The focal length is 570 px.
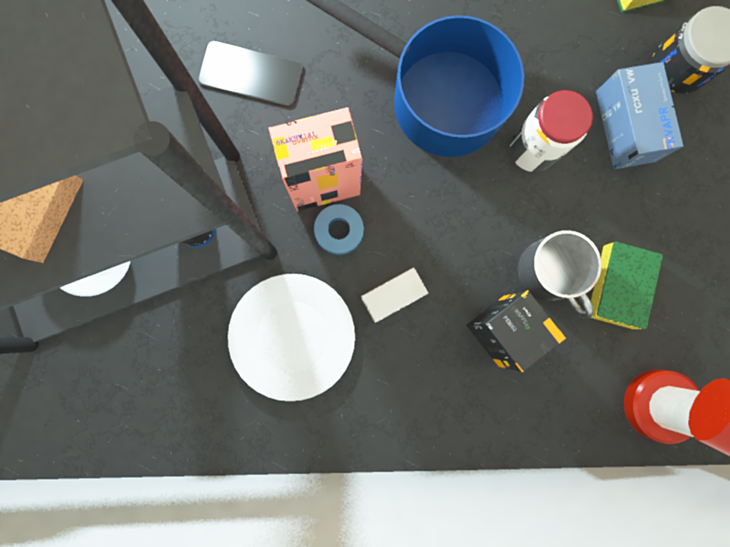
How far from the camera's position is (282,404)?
2.666 feet

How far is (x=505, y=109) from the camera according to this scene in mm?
838

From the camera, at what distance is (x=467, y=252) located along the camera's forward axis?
0.841m

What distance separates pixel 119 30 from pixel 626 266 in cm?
81.9

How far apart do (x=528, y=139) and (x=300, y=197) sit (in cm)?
31.6

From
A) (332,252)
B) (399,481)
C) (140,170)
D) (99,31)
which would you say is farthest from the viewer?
(332,252)

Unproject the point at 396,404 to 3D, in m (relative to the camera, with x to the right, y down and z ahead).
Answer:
(0.045, 0.186, 0.817)

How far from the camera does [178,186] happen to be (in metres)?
0.583

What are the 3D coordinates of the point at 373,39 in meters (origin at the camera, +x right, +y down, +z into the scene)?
(0.012, -0.314, 0.771)

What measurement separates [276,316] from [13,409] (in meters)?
0.389

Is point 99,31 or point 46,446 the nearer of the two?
point 99,31

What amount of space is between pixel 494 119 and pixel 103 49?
62.9 centimetres

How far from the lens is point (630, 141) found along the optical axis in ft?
2.616

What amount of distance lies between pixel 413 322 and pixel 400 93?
31.9 centimetres

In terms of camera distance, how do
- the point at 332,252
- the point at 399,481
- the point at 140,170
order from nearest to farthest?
the point at 140,170 < the point at 399,481 < the point at 332,252

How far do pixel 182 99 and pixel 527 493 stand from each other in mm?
596

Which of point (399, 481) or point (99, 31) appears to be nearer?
point (99, 31)

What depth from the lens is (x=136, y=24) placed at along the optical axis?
0.463 metres

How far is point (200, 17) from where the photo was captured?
867mm

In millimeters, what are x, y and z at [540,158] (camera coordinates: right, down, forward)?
(241, -159, 788)

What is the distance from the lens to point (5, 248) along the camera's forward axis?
0.537 m

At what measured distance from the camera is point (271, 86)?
85.1 centimetres
